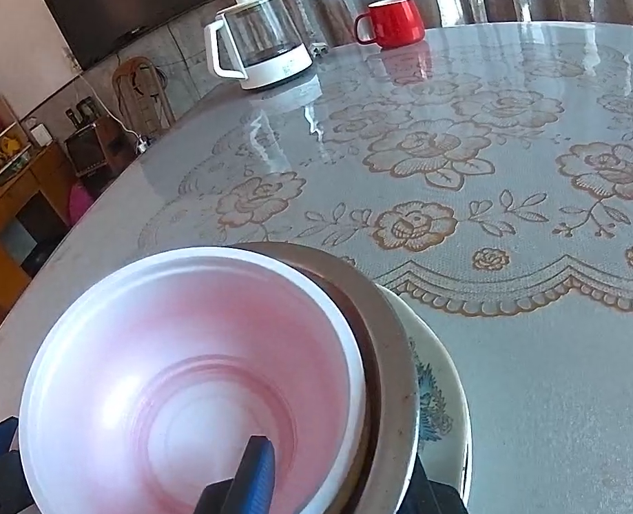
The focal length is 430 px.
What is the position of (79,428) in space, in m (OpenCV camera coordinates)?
(-0.086, 0.057, 0.126)

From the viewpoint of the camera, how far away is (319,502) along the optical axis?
0.088m

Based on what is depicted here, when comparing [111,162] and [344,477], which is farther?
[111,162]

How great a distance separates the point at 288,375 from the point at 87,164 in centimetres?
284.2

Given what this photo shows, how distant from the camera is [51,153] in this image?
2.543m

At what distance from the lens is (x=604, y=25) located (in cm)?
58.0

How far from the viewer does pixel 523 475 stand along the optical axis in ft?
0.442

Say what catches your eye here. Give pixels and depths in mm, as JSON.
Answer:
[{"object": "steel bowl", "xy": [385, 406], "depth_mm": 105}, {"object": "red bowl", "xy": [193, 399], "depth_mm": 155}, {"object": "plate", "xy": [445, 399], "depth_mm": 132}]

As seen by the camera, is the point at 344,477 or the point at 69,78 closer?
the point at 344,477

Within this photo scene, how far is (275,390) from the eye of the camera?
0.485 feet

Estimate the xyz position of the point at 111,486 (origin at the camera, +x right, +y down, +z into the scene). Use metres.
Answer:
(-0.074, 0.077, 0.120)

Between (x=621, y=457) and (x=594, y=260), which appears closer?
(x=621, y=457)

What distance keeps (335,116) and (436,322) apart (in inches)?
13.45

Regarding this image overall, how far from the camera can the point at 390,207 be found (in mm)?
302

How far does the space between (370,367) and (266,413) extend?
5.2 centimetres

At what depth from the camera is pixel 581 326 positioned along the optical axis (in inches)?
6.91

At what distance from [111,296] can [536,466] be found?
178 millimetres

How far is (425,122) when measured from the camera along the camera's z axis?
39.7 centimetres
